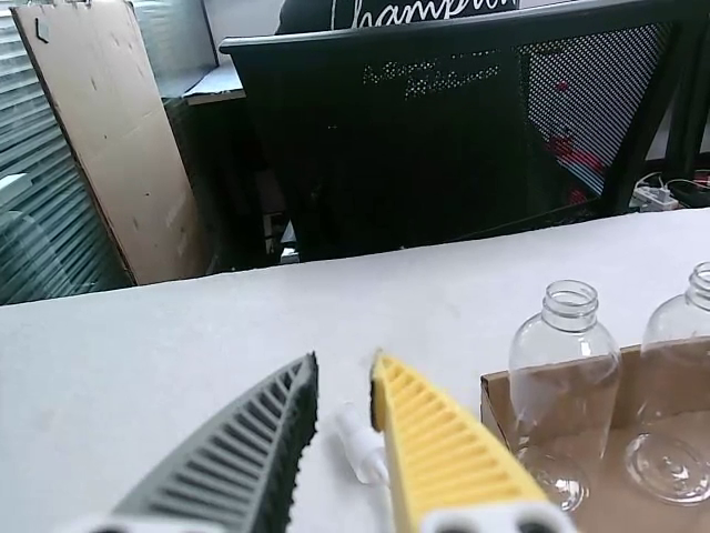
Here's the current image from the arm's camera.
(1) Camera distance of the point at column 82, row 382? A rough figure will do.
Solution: The point at column 82, row 382 lies at roughly 0.36 metres from the camera.
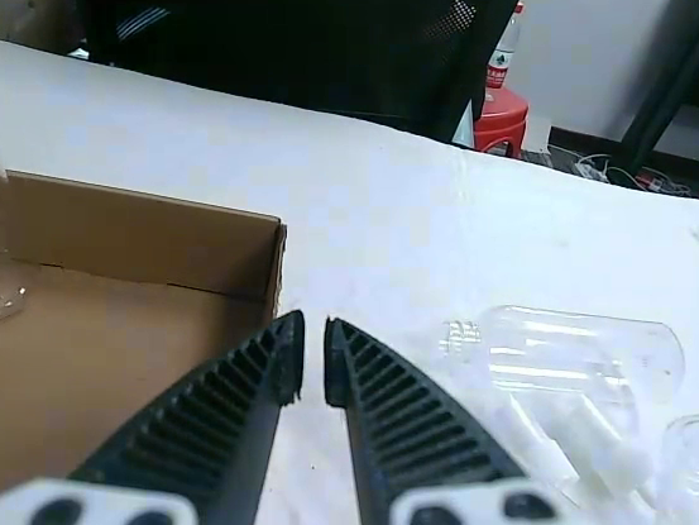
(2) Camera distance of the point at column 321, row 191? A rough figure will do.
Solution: The point at column 321, row 191 lies at roughly 0.37 metres from the camera.
